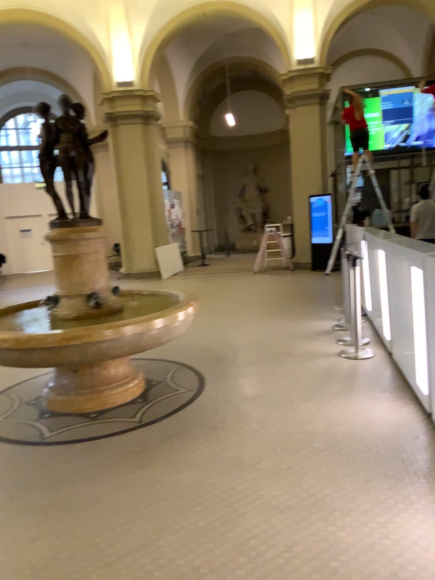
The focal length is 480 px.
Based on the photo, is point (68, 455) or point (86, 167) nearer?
point (68, 455)

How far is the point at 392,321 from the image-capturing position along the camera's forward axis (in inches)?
159

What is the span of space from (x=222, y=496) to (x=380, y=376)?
2128mm

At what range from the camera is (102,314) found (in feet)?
13.6

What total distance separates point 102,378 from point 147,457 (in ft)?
4.07

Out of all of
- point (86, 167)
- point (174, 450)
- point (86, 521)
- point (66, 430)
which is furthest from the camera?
point (86, 167)

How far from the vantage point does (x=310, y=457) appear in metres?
2.92

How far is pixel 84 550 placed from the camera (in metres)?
2.25

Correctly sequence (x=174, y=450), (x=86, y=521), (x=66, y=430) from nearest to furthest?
(x=86, y=521) < (x=174, y=450) < (x=66, y=430)

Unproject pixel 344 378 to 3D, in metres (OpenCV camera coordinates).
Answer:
(1.10, 0.79, 4.20)

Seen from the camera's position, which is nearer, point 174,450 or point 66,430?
point 174,450

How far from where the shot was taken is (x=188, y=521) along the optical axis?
2.40 m

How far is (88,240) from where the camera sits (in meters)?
4.00

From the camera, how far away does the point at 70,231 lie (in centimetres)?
396

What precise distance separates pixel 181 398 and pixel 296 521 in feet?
5.94

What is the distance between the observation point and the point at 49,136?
4000 millimetres

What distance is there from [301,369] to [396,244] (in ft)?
4.70

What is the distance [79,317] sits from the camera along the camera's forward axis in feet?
13.3

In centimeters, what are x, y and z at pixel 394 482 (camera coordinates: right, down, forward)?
(95, 105, 259)

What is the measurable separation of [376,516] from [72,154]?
344 centimetres

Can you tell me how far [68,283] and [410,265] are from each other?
2705 mm

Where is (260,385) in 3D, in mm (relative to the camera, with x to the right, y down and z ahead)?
(367, 844, 4180)
